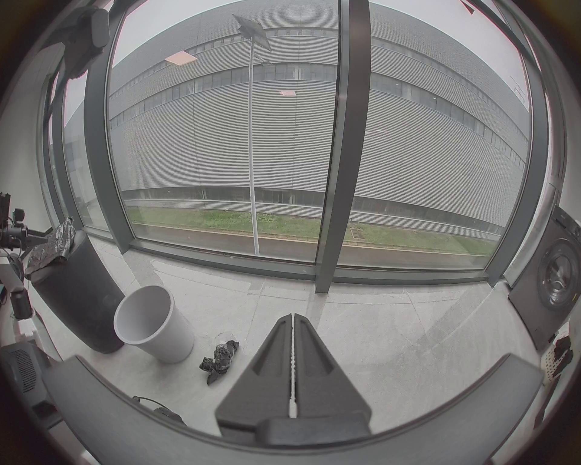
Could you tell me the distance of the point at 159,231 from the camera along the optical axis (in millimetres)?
887

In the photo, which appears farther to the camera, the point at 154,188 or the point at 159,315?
the point at 154,188

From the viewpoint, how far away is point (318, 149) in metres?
0.567

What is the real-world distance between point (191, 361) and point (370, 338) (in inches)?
27.42

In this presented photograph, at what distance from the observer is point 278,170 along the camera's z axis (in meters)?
0.630

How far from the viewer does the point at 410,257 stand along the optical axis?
763 mm

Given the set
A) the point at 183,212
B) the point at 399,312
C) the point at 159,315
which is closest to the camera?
the point at 159,315

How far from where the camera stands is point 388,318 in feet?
1.941

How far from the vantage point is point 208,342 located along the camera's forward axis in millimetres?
494

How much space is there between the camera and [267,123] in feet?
1.766

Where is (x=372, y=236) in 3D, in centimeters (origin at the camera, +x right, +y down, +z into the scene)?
(41.3, 1.9, 73.3)

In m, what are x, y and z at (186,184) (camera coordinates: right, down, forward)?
(-0.531, -0.250, 0.705)

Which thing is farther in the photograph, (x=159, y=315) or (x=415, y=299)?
(x=415, y=299)

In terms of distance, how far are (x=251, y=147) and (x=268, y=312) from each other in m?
0.696

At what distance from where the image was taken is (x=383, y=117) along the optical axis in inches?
18.30

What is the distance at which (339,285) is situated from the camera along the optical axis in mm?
767

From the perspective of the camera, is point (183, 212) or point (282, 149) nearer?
point (282, 149)

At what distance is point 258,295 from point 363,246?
57.4 centimetres

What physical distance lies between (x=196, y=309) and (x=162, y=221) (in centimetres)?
62.7

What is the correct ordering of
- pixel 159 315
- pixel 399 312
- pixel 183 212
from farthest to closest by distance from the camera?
pixel 183 212
pixel 399 312
pixel 159 315

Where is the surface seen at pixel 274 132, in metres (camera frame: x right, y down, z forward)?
(-0.059, -0.393, 0.554)

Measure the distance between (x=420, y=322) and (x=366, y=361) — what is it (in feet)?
1.155

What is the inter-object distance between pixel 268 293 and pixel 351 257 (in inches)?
18.34
